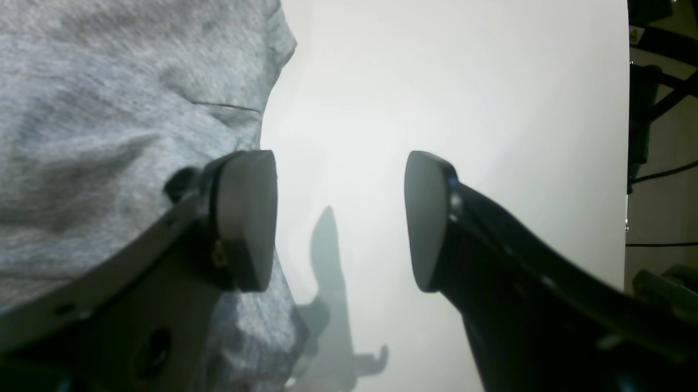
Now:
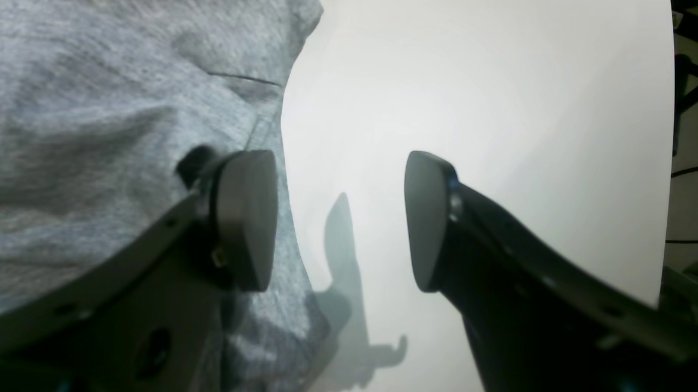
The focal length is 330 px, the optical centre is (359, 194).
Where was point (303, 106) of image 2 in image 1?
[288, 125]
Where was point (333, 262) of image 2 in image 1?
[319, 271]
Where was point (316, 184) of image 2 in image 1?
[302, 198]
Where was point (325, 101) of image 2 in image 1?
[308, 120]
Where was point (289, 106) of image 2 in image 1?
[275, 125]
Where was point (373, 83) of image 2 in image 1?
[353, 102]
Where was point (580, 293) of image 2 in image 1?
on the gripper
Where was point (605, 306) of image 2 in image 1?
on the gripper
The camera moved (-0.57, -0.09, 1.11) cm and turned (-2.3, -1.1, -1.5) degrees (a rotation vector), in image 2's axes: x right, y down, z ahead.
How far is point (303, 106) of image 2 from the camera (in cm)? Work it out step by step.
Match in image 1: (288, 125)
Lens distortion: small
Corrected for the turn = (288, 125) rotated by (2.3, 1.1, 1.5) degrees = (296, 110)
Disparity in x = 296 - 303 = -7 px, too small to triangulate
Depth by eye: about 15.7 cm
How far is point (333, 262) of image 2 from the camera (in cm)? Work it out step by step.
Match in image 1: (319, 271)
Lens distortion: small
Corrected for the turn = (319, 271) rotated by (2.3, 1.1, 1.5) degrees = (324, 256)
Disparity in x = 324 - 333 = -9 px, too small to triangulate
Depth by eye: about 16.7 cm
